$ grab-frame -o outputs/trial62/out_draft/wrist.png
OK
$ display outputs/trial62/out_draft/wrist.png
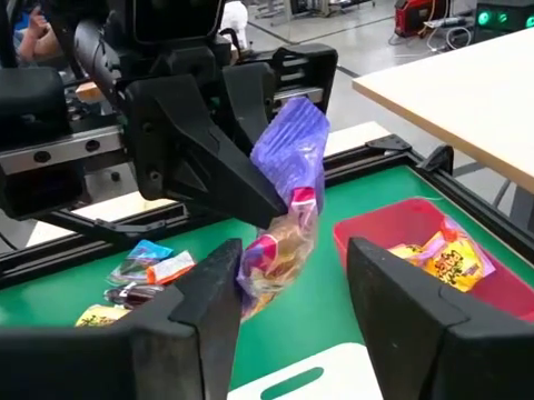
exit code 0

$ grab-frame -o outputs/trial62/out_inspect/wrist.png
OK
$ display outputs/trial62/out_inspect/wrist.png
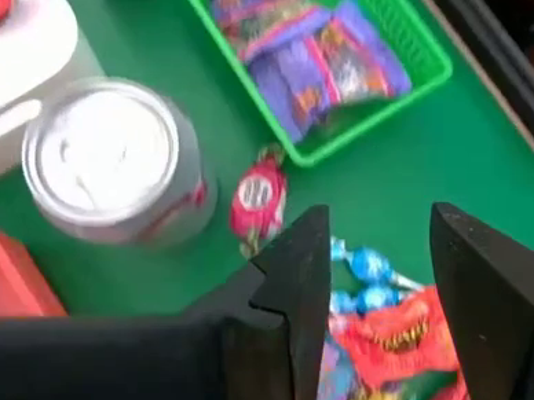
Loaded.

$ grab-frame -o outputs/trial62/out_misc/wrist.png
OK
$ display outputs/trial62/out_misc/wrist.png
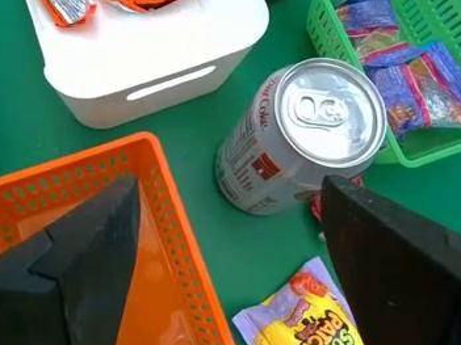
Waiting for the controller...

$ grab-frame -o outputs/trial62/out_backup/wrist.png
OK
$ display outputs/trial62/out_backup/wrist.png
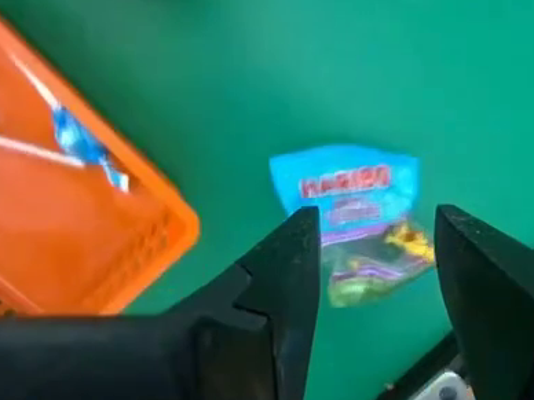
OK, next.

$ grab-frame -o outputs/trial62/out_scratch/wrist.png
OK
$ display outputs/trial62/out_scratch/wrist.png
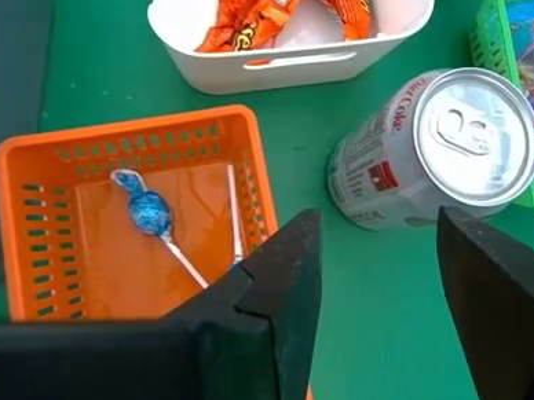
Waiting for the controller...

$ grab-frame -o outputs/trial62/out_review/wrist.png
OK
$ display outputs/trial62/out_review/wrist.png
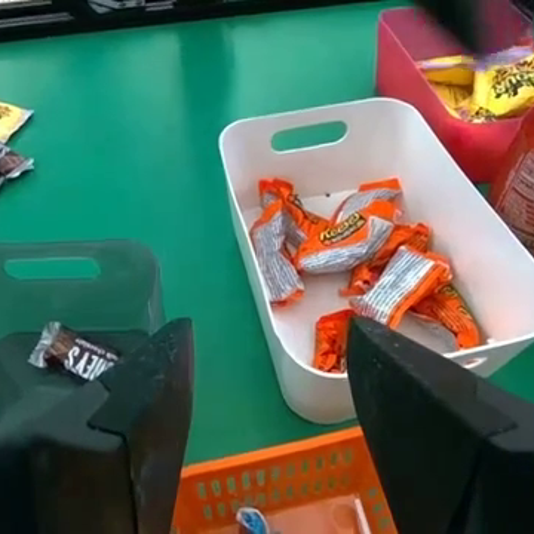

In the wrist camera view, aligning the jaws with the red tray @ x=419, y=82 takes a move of 14 cm to the right and 6 cm up.
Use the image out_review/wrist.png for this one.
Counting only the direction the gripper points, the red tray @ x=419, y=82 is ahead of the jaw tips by 31 cm.
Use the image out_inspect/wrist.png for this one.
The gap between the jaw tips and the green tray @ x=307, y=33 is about 21 cm.
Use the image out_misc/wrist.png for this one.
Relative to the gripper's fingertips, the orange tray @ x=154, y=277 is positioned 3 cm to the left, 13 cm down and 13 cm forward.
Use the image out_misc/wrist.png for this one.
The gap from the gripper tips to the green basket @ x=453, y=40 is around 31 cm.
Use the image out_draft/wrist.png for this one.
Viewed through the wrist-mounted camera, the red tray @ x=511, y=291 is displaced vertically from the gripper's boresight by 14 cm down.
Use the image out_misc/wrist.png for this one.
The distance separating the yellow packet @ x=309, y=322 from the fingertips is 19 cm.
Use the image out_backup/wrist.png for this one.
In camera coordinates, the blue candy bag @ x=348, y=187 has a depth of 22 cm.
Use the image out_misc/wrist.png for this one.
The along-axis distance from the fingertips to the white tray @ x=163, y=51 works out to 23 cm.
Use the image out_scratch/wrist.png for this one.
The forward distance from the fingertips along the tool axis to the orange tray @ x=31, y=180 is 9 cm.
